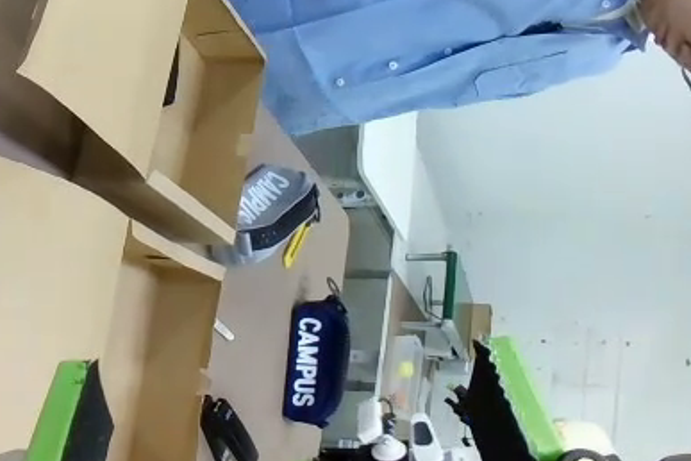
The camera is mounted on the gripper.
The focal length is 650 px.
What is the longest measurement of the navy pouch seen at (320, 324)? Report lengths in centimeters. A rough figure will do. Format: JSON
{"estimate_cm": 22}
